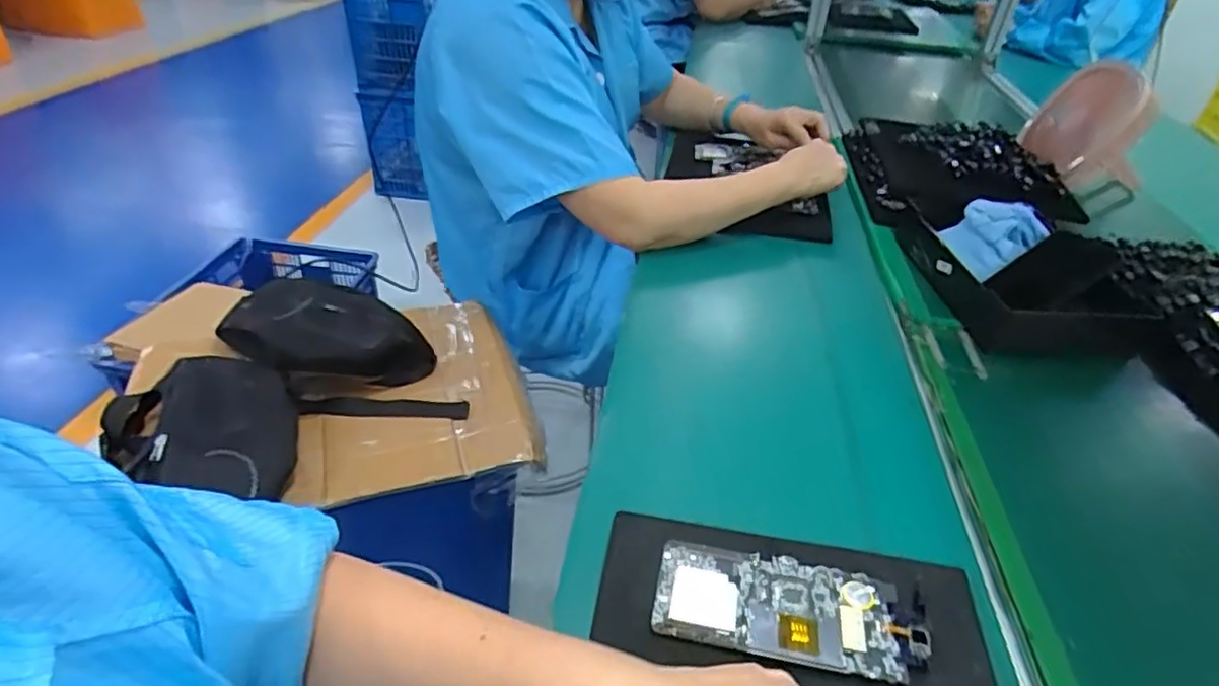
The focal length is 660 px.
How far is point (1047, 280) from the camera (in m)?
0.724
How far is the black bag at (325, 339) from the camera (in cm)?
86.6
